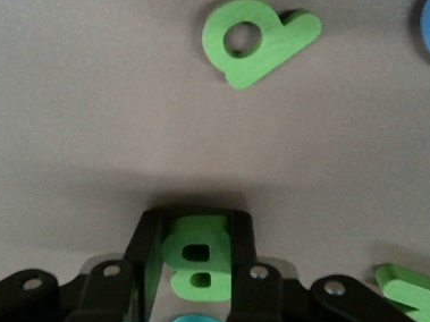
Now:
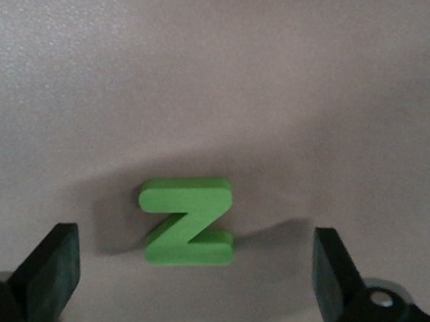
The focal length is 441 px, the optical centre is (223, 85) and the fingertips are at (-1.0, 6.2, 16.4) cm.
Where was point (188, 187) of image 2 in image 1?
out of view
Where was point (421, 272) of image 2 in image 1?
out of view
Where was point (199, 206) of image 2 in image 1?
out of view
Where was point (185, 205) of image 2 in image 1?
[420, 303]
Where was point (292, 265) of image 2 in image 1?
out of view
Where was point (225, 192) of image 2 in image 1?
out of view
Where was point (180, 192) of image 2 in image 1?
[425, 292]
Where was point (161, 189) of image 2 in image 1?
[408, 283]
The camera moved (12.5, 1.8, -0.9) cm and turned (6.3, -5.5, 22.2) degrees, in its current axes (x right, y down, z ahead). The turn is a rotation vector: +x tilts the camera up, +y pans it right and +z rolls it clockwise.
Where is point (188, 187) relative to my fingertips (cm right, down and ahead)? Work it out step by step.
Same point in image 1: out of view, so can't triangulate
Depth by eye ≈ 14.8 cm
Right of the camera = (x − centre x) × depth ÷ focal length = (188 − 223) × 14.8 ÷ 441 = -1.2 cm
Down from the camera = (y − centre y) × depth ÷ focal length = (187 − 85) × 14.8 ÷ 441 = 3.4 cm
From the fingertips = (right, down, depth) − fingertips = (-1.2, 3.4, 14.8) − (-1.0, 6.2, 16.4) = (-0.2, -2.8, -1.6) cm
If I closed now, would that point be between the fingertips? no
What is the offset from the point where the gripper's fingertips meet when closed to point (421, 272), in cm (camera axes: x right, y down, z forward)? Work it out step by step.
Same point in image 1: out of view, so can't triangulate
Depth by eye ≈ 15.9 cm
Right of the camera = (x − centre x) × depth ÷ focal length = (421 − 223) × 15.9 ÷ 441 = 7.1 cm
Down from the camera = (y − centre y) × depth ÷ focal length = (272 − 85) × 15.9 ÷ 441 = 6.7 cm
From the fingertips = (right, down, depth) − fingertips = (7.1, 6.7, 15.9) − (-1.0, 6.2, 16.4) = (8.1, 0.5, -0.5) cm
If I closed now, would that point be between the fingertips? no
